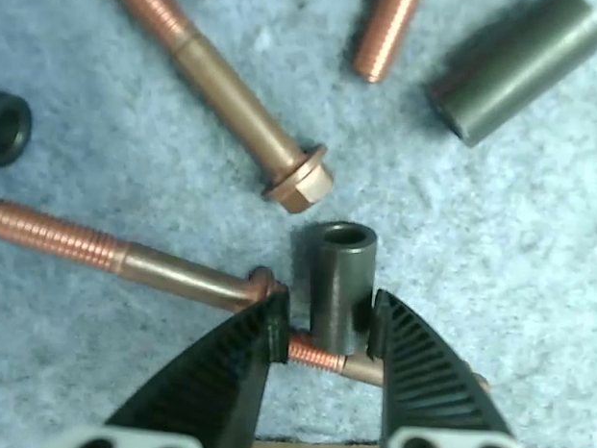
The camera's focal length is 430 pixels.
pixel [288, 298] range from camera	123 mm
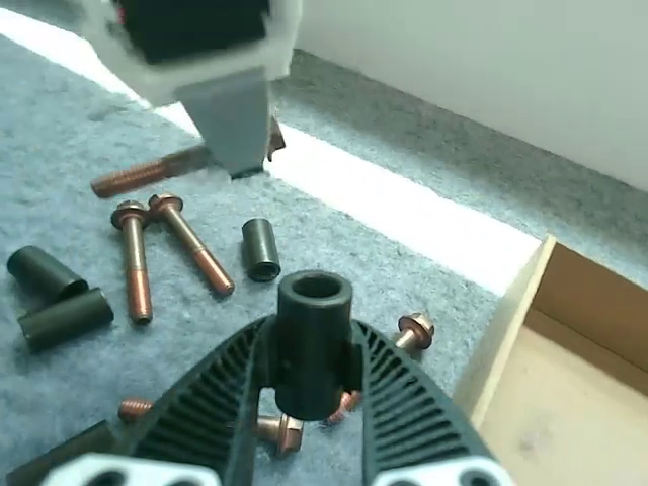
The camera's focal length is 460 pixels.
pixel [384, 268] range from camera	278 mm
